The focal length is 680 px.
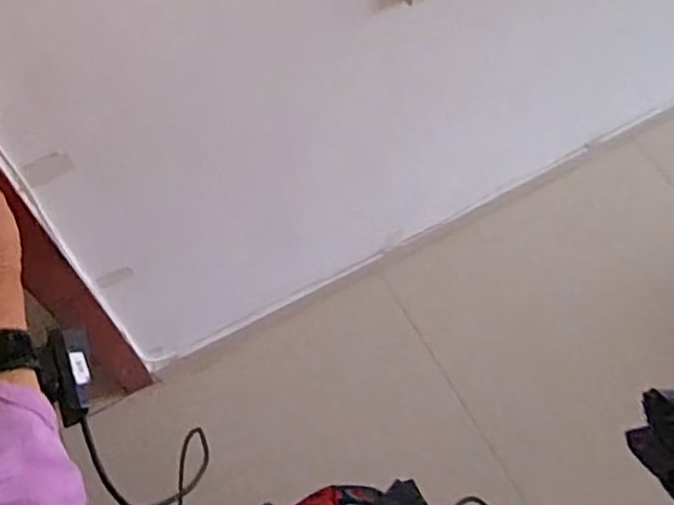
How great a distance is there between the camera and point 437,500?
4.831 feet

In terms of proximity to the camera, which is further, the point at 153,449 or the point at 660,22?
the point at 660,22

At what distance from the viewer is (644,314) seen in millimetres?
1683

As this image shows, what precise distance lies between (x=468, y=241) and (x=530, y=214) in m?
0.173

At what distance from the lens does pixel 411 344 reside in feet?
5.165

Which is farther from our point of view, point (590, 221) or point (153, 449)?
point (590, 221)

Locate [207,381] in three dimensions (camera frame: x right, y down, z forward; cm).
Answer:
(-28.5, 28.1, 150.3)

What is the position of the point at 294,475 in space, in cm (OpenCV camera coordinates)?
(-9.5, 47.6, 150.4)

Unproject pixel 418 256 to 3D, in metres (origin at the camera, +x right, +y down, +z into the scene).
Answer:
(0.187, 0.007, 1.618)

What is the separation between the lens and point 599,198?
1.732 m

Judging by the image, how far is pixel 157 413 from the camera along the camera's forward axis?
56.75 inches

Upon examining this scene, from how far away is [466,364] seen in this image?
5.174 feet

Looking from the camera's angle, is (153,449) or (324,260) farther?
(324,260)

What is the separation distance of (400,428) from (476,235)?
48.3 cm

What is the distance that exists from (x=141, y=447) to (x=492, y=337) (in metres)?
0.816

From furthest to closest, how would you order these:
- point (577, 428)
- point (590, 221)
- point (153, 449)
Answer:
1. point (590, 221)
2. point (577, 428)
3. point (153, 449)

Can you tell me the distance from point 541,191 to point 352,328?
581mm

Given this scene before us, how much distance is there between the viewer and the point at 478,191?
5.411 ft

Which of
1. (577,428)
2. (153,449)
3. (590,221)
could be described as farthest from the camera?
(590,221)

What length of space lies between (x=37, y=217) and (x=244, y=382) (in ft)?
2.799

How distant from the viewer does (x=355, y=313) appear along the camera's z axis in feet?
5.189

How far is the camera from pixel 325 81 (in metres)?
1.476

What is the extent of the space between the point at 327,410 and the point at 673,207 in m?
1.015
